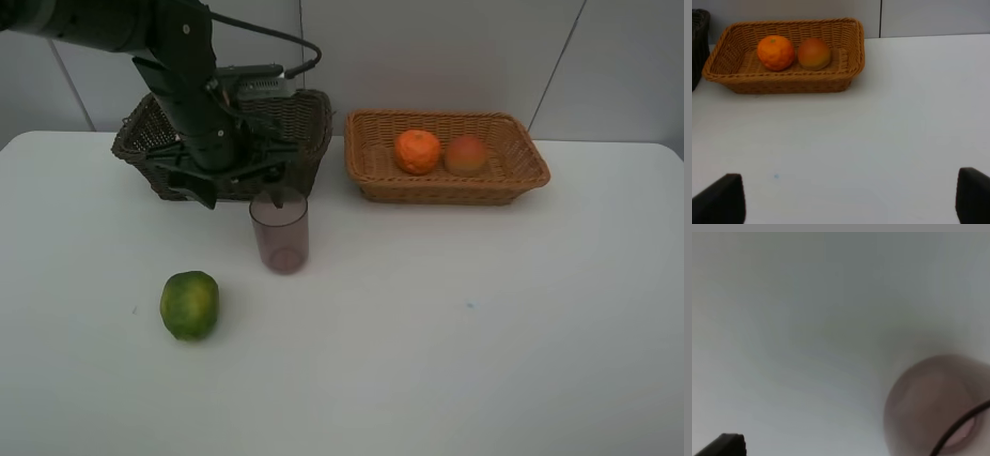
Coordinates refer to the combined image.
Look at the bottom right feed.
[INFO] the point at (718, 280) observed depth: 0.19 m.
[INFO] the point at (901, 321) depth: 0.20 m.
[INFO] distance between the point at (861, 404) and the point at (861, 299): 0.05 m.
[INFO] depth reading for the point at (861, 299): 0.20 m.
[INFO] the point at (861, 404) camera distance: 0.20 m.
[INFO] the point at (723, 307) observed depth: 0.19 m.
